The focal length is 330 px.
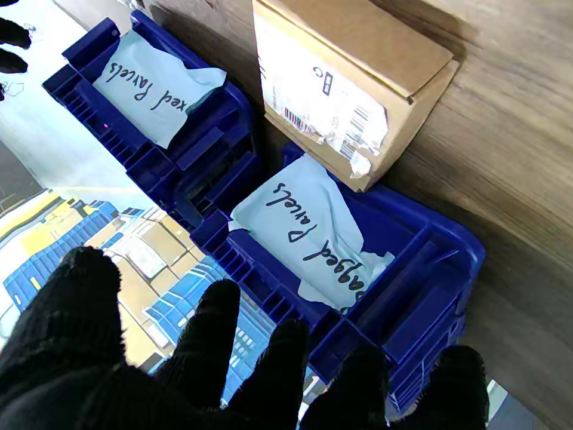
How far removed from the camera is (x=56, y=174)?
0.641 m

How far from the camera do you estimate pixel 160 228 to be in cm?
58.3

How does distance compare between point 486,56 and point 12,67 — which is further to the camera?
point 12,67

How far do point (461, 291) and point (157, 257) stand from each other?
47.9 centimetres

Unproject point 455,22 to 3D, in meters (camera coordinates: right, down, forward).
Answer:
(0.071, -0.081, 0.143)

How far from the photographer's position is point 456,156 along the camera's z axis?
0.652 feet

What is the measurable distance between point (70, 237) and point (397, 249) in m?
0.588

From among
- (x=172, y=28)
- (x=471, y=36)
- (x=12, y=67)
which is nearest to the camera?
(x=471, y=36)

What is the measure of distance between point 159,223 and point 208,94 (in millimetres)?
344

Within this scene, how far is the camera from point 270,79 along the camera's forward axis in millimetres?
219

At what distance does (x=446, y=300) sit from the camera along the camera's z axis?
0.658 ft

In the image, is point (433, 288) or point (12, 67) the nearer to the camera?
point (433, 288)

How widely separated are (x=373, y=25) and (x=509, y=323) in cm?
29.0

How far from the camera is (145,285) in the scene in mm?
535

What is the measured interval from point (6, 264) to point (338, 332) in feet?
2.158

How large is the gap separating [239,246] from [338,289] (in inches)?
3.40

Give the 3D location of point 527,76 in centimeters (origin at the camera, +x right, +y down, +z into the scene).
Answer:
(9.8, -5.6, 13.9)

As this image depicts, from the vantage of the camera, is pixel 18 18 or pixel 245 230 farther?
pixel 18 18

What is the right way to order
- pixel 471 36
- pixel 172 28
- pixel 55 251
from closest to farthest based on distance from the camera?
1. pixel 471 36
2. pixel 172 28
3. pixel 55 251

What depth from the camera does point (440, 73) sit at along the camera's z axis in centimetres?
14.7

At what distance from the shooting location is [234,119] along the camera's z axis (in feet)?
1.069

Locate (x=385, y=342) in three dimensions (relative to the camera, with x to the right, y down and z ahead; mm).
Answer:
(59, 76, 197)

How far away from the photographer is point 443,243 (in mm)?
228
